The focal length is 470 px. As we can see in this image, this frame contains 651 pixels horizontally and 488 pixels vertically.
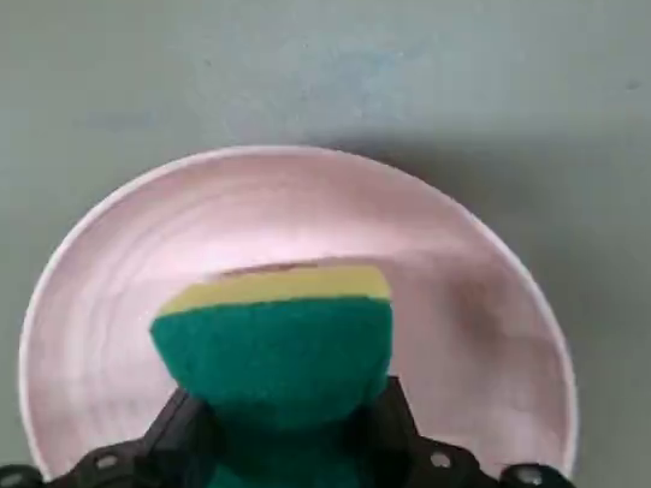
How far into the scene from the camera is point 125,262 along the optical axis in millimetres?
177

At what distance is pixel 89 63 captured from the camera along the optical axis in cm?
16.8

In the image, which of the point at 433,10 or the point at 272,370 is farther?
the point at 433,10

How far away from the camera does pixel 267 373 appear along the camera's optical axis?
123mm

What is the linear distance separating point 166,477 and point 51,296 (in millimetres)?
99

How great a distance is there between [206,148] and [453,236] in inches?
3.67

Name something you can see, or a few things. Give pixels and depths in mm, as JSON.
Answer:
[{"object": "pink plate", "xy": [89, 315], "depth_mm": 182}]

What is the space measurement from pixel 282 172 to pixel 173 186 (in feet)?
0.122

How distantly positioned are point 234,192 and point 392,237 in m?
0.058

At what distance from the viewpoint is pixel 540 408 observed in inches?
6.29

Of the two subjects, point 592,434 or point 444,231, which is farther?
point 592,434

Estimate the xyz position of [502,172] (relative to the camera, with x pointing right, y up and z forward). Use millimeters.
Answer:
(61, 25, 161)

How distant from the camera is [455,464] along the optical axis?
3.82 inches

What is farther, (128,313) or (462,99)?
(128,313)

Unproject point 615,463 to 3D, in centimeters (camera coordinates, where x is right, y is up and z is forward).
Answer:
(11.2, -8.5, 17.8)

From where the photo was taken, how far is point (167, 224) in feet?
0.562

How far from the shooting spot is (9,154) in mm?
180

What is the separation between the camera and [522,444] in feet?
0.543
